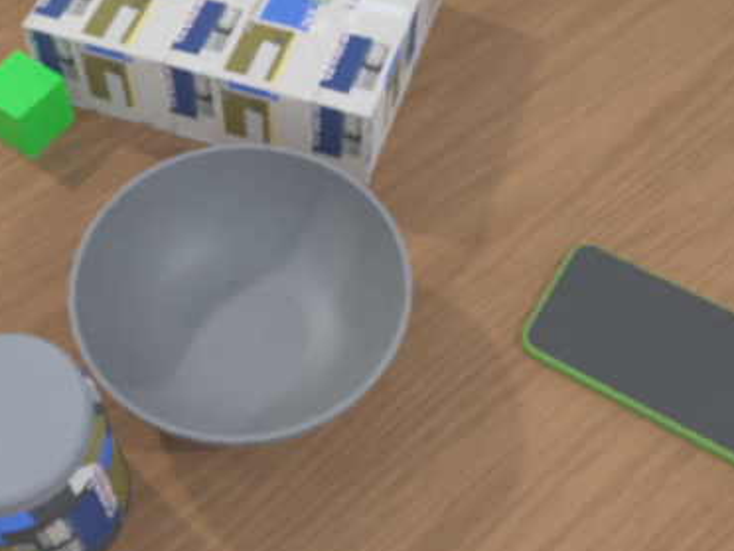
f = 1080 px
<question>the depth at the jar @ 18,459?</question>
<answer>~40.6 cm</answer>
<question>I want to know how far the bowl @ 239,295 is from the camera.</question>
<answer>~55.7 cm</answer>
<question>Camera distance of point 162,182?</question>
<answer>~53.9 cm</answer>
